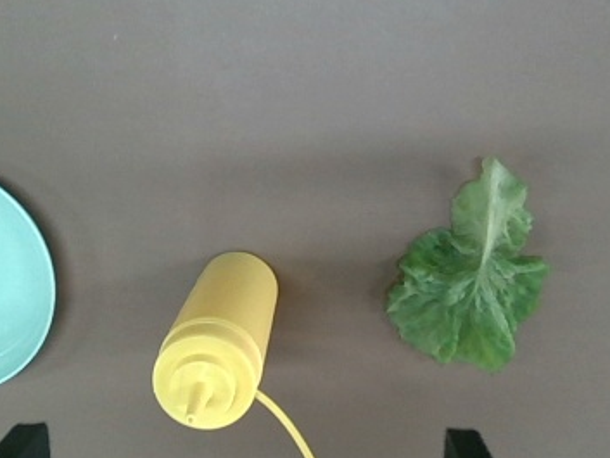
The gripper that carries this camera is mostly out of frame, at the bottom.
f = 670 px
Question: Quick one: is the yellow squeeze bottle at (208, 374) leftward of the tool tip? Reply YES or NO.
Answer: YES.

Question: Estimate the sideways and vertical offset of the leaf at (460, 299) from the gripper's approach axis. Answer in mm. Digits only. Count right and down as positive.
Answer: [+142, +61]

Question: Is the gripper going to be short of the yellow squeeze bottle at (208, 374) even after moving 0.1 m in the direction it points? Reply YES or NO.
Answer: YES.

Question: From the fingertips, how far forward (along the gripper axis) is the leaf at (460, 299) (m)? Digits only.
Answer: 0.356

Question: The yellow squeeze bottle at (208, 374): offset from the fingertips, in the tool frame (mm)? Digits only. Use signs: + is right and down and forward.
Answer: [-38, +64, +210]

